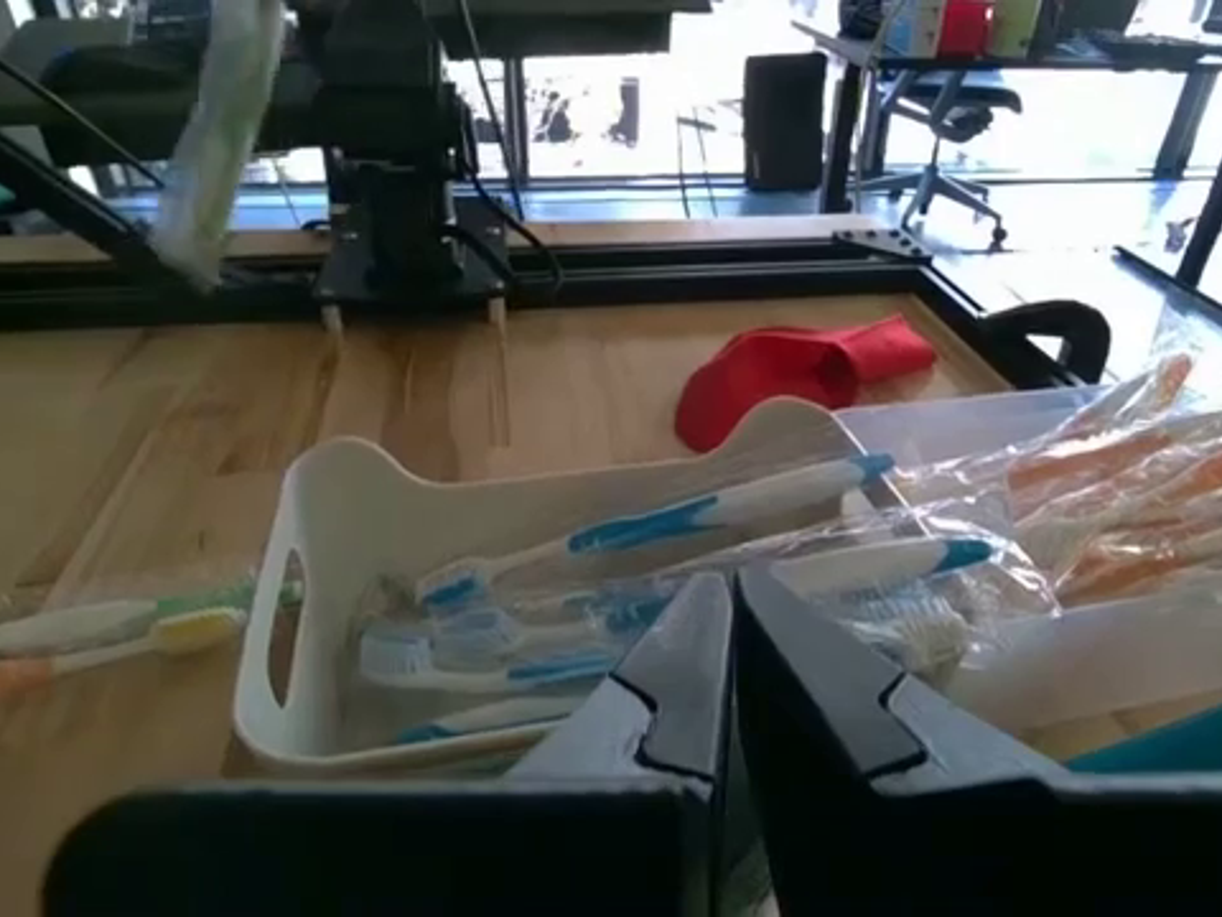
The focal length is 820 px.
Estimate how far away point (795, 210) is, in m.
3.142
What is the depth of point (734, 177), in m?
3.291
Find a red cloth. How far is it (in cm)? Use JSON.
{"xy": [775, 360], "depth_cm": 45.3}
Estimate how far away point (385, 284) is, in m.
0.538
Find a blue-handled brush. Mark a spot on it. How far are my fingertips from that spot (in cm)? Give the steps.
Where the fingertips would meet: pixel (743, 595), depth ~ 10.9 cm
Blue-handled brush: pixel (739, 505), depth ~ 27.9 cm
Ahead = object depth - fingertip depth = 27.9 - 10.9 = 17.0 cm
Right of the fingertips ~ 1.5 cm
Down from the fingertips ~ -0.1 cm
Distance = sqrt(ahead**2 + right**2 + down**2) = sqrt(17.0**2 + 1.5**2 + (-0.1)**2) = 17.1 cm
